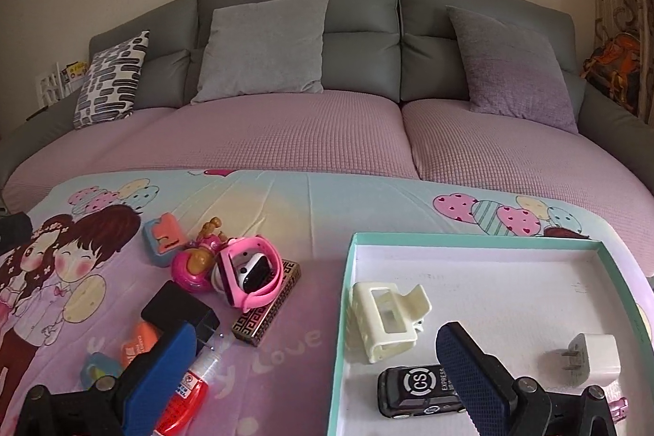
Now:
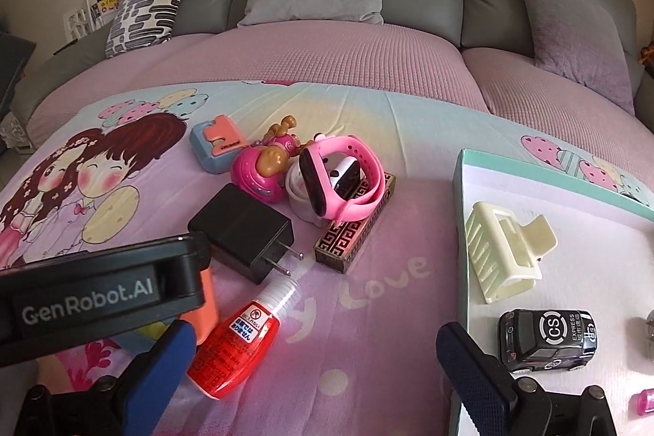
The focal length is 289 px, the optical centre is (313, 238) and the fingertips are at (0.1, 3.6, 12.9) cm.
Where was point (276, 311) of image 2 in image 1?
[204, 377]
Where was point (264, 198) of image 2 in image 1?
[195, 290]
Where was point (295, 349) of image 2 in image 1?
[220, 402]
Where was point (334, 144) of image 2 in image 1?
[244, 245]
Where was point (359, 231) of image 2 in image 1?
[265, 314]
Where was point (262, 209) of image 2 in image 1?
[191, 302]
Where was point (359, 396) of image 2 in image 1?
out of view
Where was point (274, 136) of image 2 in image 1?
[203, 237]
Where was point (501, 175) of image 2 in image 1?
[395, 248]
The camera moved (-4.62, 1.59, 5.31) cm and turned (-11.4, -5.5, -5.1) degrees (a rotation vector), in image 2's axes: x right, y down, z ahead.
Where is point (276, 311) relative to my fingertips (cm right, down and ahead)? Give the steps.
Match in image 1: (204, 377)
Lens distortion: too large to triangulate
Depth ≈ 14.1 cm
Right of the camera ≈ -1.9 cm
Down from the camera ≈ 3.7 cm
Offset = (right, down, depth) - fingertips = (-1.9, 3.7, 14.1) - (0.1, 3.6, 12.9) = (-2.0, 0.1, 1.2) cm
Between the fingers? maybe
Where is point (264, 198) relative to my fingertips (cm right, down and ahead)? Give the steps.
Match in image 1: (195, 290)
Lens distortion: too large to triangulate
Depth ≈ 18.8 cm
Right of the camera = (x - centre x) × depth / focal length = (264 - 313) × 18.8 / 289 = -3.2 cm
Down from the camera = (y - centre y) × depth / focal length = (198 - 238) × 18.8 / 289 = -2.6 cm
Offset = (right, down, depth) - fingertips = (-3.2, -2.6, 18.8) - (0.1, 3.6, 12.9) = (-3.3, -6.2, 5.9) cm
Between the fingers? no
